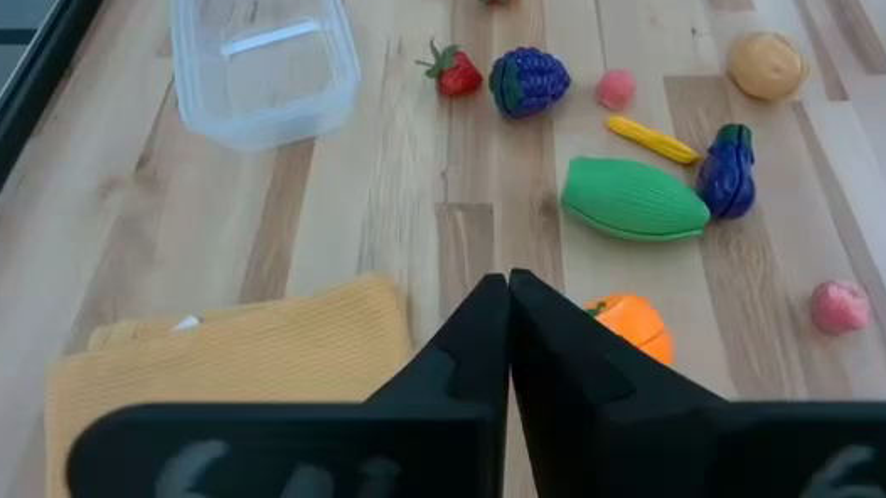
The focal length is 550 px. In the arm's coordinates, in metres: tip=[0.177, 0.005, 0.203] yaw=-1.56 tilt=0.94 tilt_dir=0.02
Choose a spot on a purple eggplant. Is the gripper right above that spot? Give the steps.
Purple eggplant: at (731, 169)
Going straight down, the gripper lands at: (485, 461)
Gap right in the picture: about 0.160 m
Gap up in the picture: about 0.160 m
Picture right, in the arm's axes = (cos(yaw), sin(yaw)) = (cos(-1.56), sin(-1.56)) = (0.011, -1.000)
Picture up, in the arm's axes = (-sin(yaw), cos(yaw)) = (1.000, 0.011)
Move = gap right * picture right + gap up * picture up = 0.160 * (0.011, -1.000) + 0.160 * (1.000, 0.011) = (0.162, -0.158) m
Goal = tip + move = (0.177, 0.005) + (0.162, -0.158) = (0.339, -0.153) m
Length of the move = sqrt(0.162^2 + (-0.158)^2) = 0.226 m
Lined up (within 0.02 m)? 0.226 >= 0.02, so no
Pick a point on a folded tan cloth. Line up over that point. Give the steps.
Folded tan cloth: at (229, 355)
Going straight down, the gripper lands at: (485, 461)
Gap right in the picture: about -0.135 m
Gap up in the picture: about 0.047 m
Picture right, in the arm's axes = (cos(yaw), sin(yaw)) = (cos(-1.56), sin(-1.56)) = (0.011, -1.000)
Picture up, in the arm's axes = (-sin(yaw), cos(yaw)) = (1.000, 0.011)
Move = gap right * picture right + gap up * picture up = -0.135 * (0.011, -1.000) + 0.047 * (1.000, 0.011) = (0.046, 0.136) m
Goal = tip + move = (0.177, 0.005) + (0.046, 0.136) = (0.223, 0.141) m
Length of the move = sqrt(0.046^2 + 0.136^2) = 0.144 m
Lined up already (within 0.02 m)? 0.144 >= 0.02, so no
